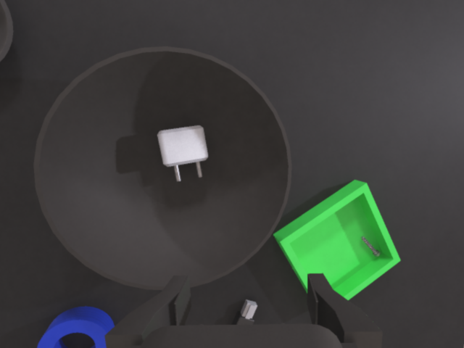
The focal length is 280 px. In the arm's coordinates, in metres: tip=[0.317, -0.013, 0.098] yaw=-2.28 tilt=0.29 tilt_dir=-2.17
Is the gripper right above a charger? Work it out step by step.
Charger: pixel (183, 148)
Spot straight below the gripper: (229, 248)
Offset right in the picture ~ -0.034 m
Offset up in the picture ~ 0.087 m
Picture right, in the arm's axes = (cos(yaw), sin(yaw)) = (cos(-2.28), sin(-2.28)) = (-0.651, -0.759)
Picture up, in the arm's axes = (-sin(yaw), cos(yaw)) = (0.759, -0.651)
Move = offset right * picture right + offset up * picture up = -0.034 * (-0.651, -0.759) + 0.087 * (0.759, -0.651) = (0.088, -0.031) m
Goal = tip + move = (0.317, -0.013) + (0.088, -0.031) = (0.405, -0.044) m
Length of the move = sqrt(0.088**2 + (-0.031)**2) = 0.093 m
Lined up (within 0.02 m)? 0.093 >= 0.02, so no
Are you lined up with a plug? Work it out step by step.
Plug: pixel (246, 314)
Spot straight below the gripper: (229, 248)
Offset right in the picture ~ 0.019 m
Offset up in the picture ~ -0.087 m
Picture right, in the arm's axes = (cos(yaw), sin(yaw)) = (cos(-2.28), sin(-2.28)) = (-0.651, -0.759)
Picture up, in the arm's axes = (-sin(yaw), cos(yaw)) = (0.759, -0.651)
Move = offset right * picture right + offset up * picture up = 0.019 * (-0.651, -0.759) + (-0.087) * (0.759, -0.651) = (-0.078, 0.042) m
Goal = tip + move = (0.317, -0.013) + (-0.078, 0.042) = (0.239, 0.029) m
Length of the move = sqrt((-0.078)**2 + 0.042**2) = 0.089 m
Lined up (within 0.02 m)? 0.089 >= 0.02, so no
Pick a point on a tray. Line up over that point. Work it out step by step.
Tray: pixel (340, 241)
Spot straight below the gripper: (229, 248)
Offset right in the picture ~ 0.132 m
Offset up in the picture ~ -0.025 m, ignoring height (the point only appears above the landing spot because of the viewpoint)
Picture right, in the arm's axes = (cos(yaw), sin(yaw)) = (cos(-2.28), sin(-2.28)) = (-0.651, -0.759)
Picture up, in the arm's axes = (-sin(yaw), cos(yaw)) = (0.759, -0.651)
Move = offset right * picture right + offset up * picture up = 0.132 * (-0.651, -0.759) + (-0.025) * (0.759, -0.651) = (-0.105, -0.084) m
Goal = tip + move = (0.317, -0.013) + (-0.105, -0.084) = (0.212, -0.097) m
Length of the move = sqrt((-0.105)**2 + (-0.084)**2) = 0.134 m
Lined up before moving (within 0.02 m)? 0.134 >= 0.02, so no
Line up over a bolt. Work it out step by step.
Bolt: pixel (375, 251)
Spot straight below the gripper: (229, 248)
Offset right in the picture ~ 0.176 m
Offset up in the picture ~ -0.042 m
Picture right, in the arm's axes = (cos(yaw), sin(yaw)) = (cos(-2.28), sin(-2.28)) = (-0.651, -0.759)
Picture up, in the arm's axes = (-sin(yaw), cos(yaw)) = (0.759, -0.651)
Move = offset right * picture right + offset up * picture up = 0.176 * (-0.651, -0.759) + (-0.042) * (0.759, -0.651) = (-0.146, -0.106) m
Goal = tip + move = (0.317, -0.013) + (-0.146, -0.106) = (0.171, -0.119) m
Length of the move = sqrt((-0.146)**2 + (-0.106)**2) = 0.180 m
Lined up before moving (within 0.02 m)? 0.180 >= 0.02, so no
